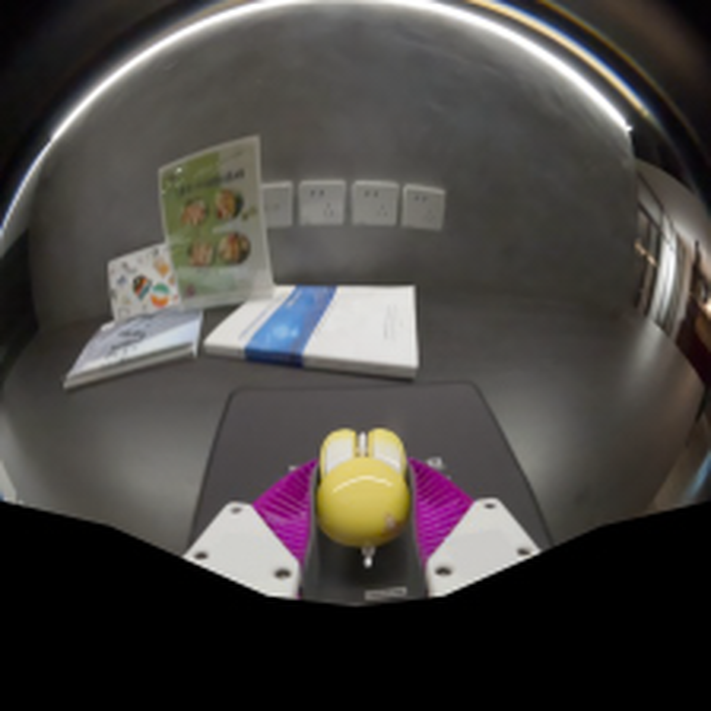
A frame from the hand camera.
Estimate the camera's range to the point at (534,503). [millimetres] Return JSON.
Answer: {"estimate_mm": 186}
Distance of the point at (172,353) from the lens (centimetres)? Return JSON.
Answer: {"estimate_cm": 35.3}
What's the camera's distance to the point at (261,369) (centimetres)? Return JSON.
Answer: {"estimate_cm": 35.1}
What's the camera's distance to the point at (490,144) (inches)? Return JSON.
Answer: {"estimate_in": 16.3}
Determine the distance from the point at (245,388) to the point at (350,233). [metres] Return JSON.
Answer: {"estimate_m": 0.374}
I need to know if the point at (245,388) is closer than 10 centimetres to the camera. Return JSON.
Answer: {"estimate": false}
